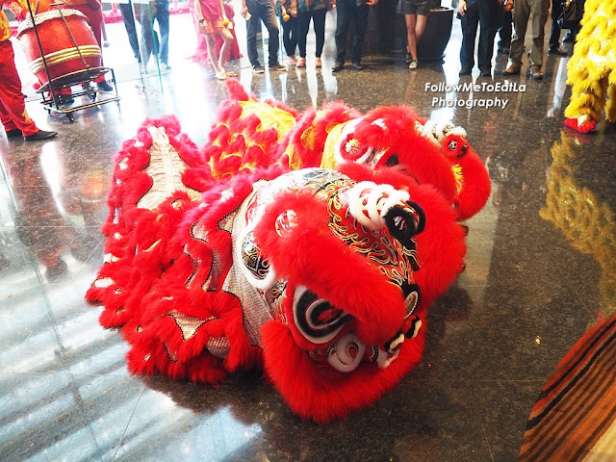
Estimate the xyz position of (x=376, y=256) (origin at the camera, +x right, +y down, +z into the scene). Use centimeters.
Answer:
(18, 7, 142)

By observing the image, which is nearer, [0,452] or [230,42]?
[0,452]

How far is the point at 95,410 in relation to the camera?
1.65m

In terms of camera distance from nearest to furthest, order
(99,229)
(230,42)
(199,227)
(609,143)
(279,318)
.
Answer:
(279,318)
(199,227)
(99,229)
(609,143)
(230,42)

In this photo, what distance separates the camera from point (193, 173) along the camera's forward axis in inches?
89.1

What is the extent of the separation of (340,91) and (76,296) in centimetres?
346

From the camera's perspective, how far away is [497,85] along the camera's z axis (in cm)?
497

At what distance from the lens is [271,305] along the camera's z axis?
1496 mm

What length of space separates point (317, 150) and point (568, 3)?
14.8 feet

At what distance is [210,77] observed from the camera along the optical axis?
5.75 meters

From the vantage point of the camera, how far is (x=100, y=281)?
7.23 ft

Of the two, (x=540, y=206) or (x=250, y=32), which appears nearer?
(x=540, y=206)

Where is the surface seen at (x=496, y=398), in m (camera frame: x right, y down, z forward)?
(0.57, 0.51, 1.66)

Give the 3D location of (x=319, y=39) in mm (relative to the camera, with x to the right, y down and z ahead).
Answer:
(120, -2063, 5871)

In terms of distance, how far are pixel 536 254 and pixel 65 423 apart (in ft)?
6.41

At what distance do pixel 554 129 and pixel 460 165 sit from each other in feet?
7.09

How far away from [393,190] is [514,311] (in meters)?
0.95

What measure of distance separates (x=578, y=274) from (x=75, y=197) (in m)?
2.60

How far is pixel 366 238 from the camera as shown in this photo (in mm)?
1436

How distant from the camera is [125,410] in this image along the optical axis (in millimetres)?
1646

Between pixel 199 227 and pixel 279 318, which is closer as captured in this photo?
pixel 279 318

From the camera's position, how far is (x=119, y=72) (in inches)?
225

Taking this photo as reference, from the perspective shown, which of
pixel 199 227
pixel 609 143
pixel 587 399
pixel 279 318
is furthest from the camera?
pixel 609 143
